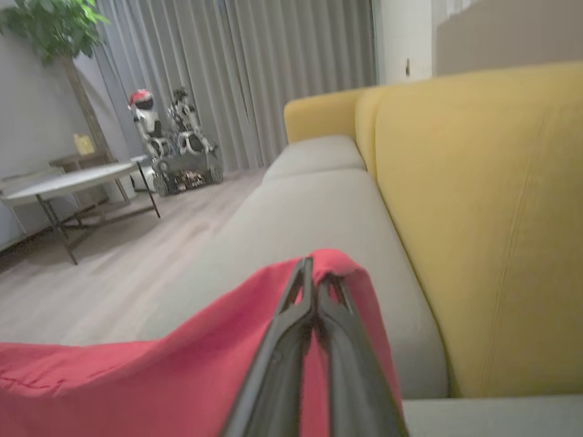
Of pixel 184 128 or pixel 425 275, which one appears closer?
pixel 425 275

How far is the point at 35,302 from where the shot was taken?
1.501m

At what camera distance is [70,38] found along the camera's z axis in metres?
2.788

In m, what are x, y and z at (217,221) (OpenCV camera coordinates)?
(-0.525, 0.023, 2.166)

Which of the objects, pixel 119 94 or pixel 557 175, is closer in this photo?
pixel 557 175

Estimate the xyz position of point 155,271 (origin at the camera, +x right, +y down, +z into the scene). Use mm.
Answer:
(-707, 276, 1585)

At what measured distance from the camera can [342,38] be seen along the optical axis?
3.168 m

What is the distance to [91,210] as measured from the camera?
9.621 ft

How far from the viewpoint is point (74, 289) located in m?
1.555

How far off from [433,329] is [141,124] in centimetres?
364.4

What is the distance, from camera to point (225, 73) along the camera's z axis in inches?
135.77

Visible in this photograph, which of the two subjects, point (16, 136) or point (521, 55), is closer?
point (521, 55)

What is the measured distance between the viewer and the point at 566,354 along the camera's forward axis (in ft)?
1.046

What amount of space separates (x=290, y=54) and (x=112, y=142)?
225.7 cm

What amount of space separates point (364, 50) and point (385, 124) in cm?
260.1

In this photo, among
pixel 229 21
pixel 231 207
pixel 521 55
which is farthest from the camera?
pixel 229 21

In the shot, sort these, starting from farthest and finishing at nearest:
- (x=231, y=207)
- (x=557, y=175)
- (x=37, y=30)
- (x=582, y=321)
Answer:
1. (x=37, y=30)
2. (x=231, y=207)
3. (x=582, y=321)
4. (x=557, y=175)

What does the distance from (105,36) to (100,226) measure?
7.970 ft

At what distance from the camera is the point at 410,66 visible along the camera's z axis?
180.9 centimetres

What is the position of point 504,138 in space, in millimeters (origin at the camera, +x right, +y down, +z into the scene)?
(238, -90, 322)

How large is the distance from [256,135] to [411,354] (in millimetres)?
3471

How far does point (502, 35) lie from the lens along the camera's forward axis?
2.653 ft

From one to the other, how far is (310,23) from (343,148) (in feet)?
6.306
